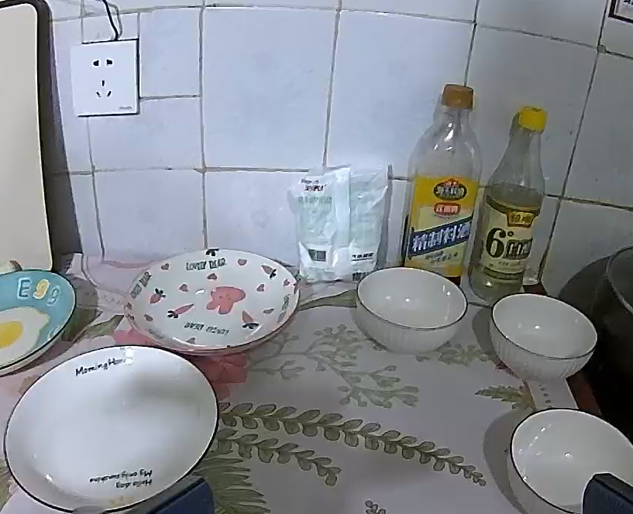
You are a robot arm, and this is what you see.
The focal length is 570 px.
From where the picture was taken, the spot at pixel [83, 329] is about 64cm away.
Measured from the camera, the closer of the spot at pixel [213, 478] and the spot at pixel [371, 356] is the spot at pixel [213, 478].
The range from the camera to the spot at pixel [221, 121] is 68cm.
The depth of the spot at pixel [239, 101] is 67cm.
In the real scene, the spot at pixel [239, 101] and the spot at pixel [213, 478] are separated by 42cm, point to point.
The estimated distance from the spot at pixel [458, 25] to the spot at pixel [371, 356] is 39cm.
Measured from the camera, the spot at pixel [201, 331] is 64cm away.
